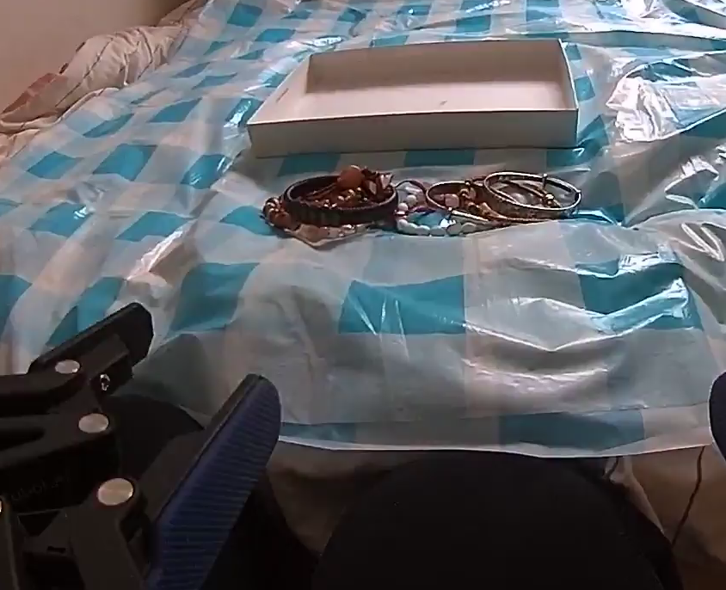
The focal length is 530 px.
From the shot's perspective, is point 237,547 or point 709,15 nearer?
point 237,547

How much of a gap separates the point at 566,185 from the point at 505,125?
0.08 metres

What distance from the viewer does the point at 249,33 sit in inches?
33.71

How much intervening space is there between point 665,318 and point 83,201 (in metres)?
0.48

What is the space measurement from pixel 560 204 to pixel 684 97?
7.36 inches

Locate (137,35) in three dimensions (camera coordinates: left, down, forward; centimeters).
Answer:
(43.9, -44.1, 82.0)

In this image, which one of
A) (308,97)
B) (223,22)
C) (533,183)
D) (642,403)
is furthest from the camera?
(223,22)

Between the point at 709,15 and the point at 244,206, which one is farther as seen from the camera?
the point at 709,15

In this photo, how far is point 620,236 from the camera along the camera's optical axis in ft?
0.87

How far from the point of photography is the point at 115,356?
0.462ft

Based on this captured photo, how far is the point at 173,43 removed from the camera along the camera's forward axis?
35.40 inches

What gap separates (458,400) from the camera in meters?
0.20

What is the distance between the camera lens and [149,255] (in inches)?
13.97

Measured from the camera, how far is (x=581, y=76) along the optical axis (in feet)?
1.57

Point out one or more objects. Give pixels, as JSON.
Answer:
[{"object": "bed", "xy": [19, 136]}, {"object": "shallow white box", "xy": [422, 99]}]

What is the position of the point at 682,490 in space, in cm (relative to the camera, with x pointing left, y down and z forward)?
(-12.1, 8.3, 17.3)

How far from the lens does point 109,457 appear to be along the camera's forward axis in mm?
106

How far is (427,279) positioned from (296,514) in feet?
0.44
